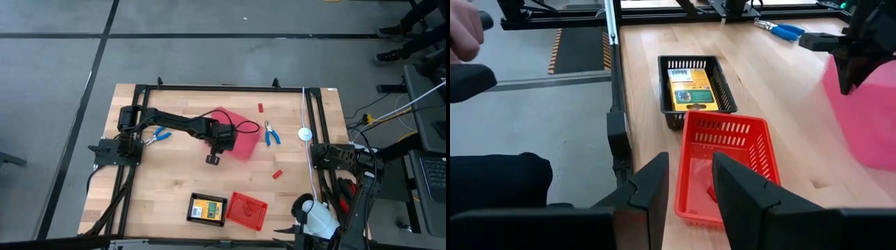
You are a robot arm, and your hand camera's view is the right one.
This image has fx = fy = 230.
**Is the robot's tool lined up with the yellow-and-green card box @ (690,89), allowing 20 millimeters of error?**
no

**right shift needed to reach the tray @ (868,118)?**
yes

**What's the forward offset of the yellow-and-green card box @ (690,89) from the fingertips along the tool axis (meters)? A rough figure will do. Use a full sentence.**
Along the gripper's pointing direction, the yellow-and-green card box @ (690,89) lies ahead of the fingertips by 0.29 meters.

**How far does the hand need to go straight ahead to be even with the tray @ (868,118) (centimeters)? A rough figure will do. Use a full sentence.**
Counting only the direction the gripper points, the tray @ (868,118) is ahead of the jaw tips by 22 centimeters.

